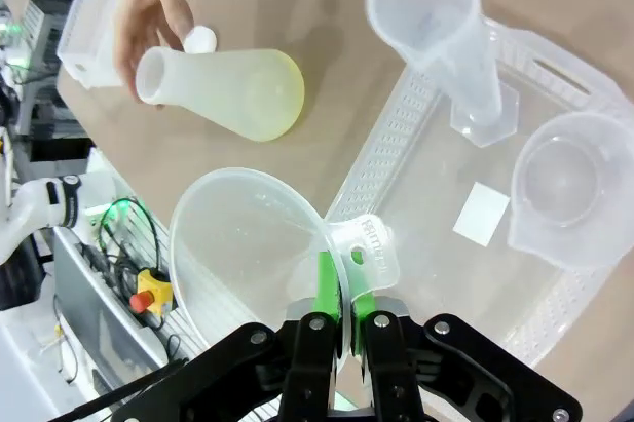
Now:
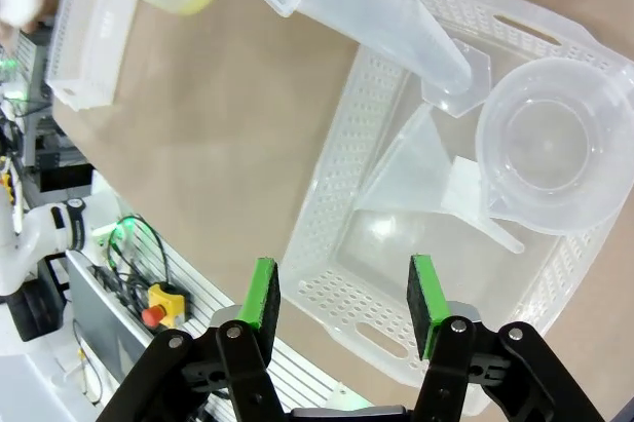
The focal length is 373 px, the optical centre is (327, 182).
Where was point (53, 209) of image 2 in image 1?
[49, 184]
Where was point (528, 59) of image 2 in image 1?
[555, 101]
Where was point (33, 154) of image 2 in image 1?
[28, 123]
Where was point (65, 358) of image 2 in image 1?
[40, 332]
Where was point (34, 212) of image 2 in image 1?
[28, 185]
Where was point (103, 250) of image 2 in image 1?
[94, 229]
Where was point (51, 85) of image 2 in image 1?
[62, 58]
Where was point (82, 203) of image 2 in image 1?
[78, 181]
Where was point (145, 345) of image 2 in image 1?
[130, 329]
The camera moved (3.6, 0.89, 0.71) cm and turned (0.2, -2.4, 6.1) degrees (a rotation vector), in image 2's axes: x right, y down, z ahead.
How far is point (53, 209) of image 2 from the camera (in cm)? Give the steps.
In image 1: (49, 184)
Lens distortion: too large to triangulate
Depth ~ 69.4 cm
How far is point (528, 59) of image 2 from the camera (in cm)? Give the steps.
In image 1: (555, 101)
Lens distortion: too large to triangulate
Depth ~ 27.1 cm
